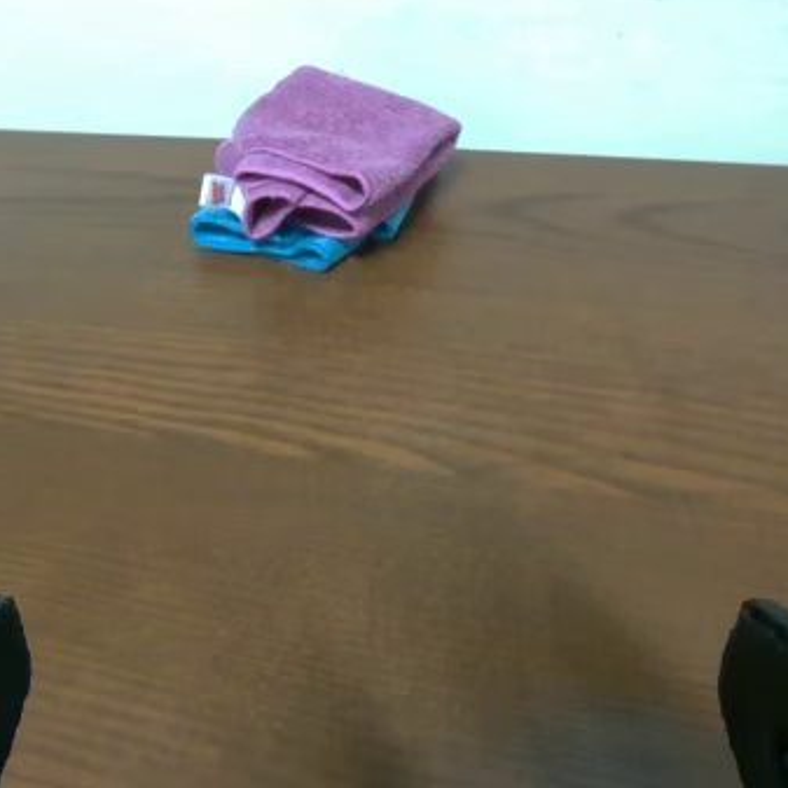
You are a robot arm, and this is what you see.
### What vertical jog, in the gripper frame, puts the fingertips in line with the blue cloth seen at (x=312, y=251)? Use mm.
Down 67 millimeters

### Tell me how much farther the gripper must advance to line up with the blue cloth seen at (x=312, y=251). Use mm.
376 millimeters

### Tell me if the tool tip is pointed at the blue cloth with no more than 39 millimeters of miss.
Nope

